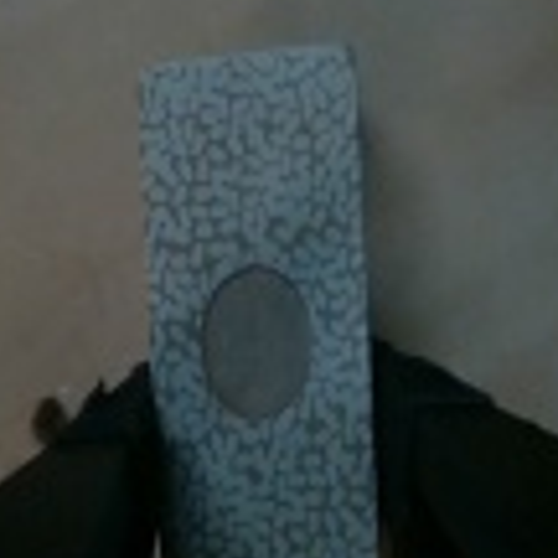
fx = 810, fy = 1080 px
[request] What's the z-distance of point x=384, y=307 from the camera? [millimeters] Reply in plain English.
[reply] That's 165 mm.
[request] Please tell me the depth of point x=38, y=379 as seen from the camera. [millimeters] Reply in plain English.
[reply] Somewhere near 171 mm.
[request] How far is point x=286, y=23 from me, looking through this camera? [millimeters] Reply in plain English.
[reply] Roughly 168 mm.
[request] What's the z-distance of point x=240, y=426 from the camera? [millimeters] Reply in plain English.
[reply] About 116 mm.
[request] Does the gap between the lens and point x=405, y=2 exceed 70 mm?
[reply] Yes.
